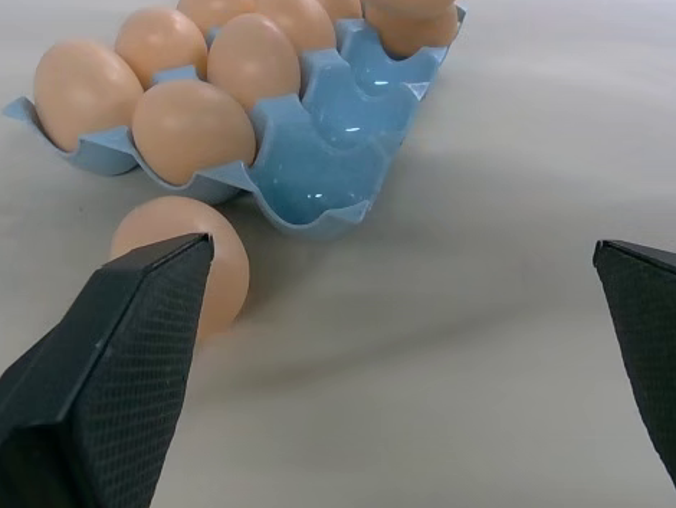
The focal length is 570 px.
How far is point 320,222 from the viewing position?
0.185 metres

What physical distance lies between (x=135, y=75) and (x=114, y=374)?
183mm

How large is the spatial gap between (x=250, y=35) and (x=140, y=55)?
44mm

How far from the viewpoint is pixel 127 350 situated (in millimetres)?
69

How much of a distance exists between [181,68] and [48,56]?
4.7 cm

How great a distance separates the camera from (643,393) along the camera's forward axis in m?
0.087

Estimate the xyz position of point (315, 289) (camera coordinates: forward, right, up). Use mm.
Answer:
(200, -7, -12)

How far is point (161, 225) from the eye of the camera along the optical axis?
164mm

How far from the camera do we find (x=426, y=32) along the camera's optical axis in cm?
24.9

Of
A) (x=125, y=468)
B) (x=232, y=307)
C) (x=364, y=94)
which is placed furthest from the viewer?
(x=364, y=94)

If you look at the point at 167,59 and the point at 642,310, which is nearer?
the point at 642,310

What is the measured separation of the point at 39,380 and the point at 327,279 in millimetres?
145

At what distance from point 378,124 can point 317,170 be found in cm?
4.7

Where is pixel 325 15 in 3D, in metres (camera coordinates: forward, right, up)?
(0.259, -0.006, 0.111)

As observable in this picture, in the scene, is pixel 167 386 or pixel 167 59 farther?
pixel 167 59

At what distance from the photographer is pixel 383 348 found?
0.589 ft

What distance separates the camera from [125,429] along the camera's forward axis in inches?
2.74

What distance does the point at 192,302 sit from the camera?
94 millimetres

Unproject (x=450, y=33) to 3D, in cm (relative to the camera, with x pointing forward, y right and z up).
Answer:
(25.8, 5.3, 10.3)

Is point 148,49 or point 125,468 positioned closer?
point 125,468

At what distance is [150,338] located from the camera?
7.6 centimetres

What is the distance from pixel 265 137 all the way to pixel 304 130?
0.015m

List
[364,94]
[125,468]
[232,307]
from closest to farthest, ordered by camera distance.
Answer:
[125,468] < [232,307] < [364,94]
